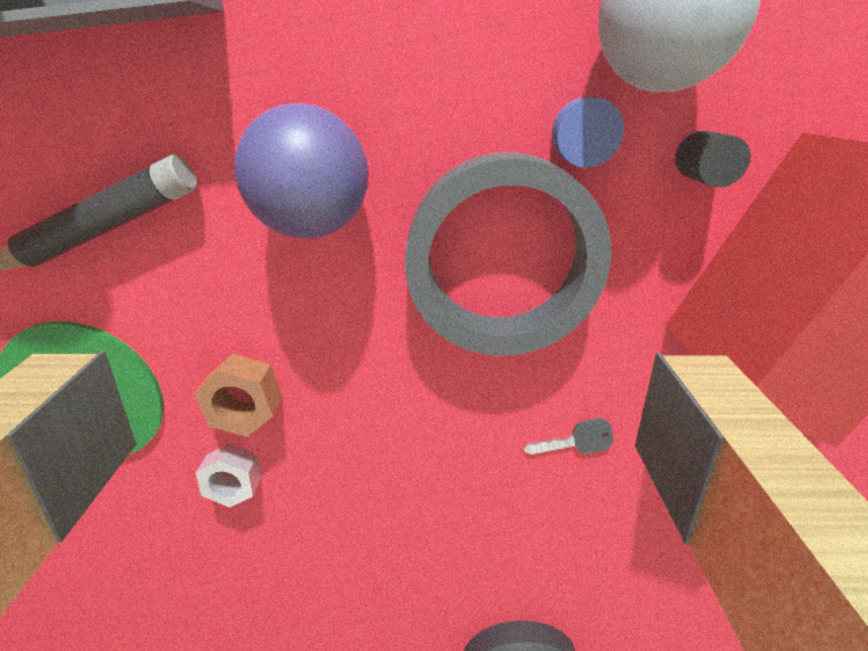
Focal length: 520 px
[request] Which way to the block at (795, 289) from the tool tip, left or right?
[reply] Right.
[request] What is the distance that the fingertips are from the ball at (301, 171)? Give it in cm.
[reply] 13.0 cm.
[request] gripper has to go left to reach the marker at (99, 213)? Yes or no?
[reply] Yes.
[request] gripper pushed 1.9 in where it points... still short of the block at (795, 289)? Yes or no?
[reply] Yes.
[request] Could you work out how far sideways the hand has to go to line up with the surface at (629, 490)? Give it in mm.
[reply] Right 138 mm.
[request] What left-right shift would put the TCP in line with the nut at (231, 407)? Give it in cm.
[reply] Left 10.9 cm.
